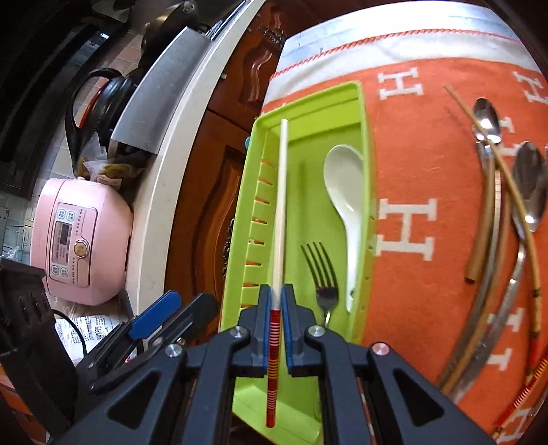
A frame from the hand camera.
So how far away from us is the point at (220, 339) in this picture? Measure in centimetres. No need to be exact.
7cm

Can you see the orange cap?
No

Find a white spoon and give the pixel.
(344, 185)

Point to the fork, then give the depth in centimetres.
(322, 270), 17cm

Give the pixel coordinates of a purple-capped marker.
Can't see any purple-capped marker

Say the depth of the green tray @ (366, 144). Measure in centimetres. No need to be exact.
11cm

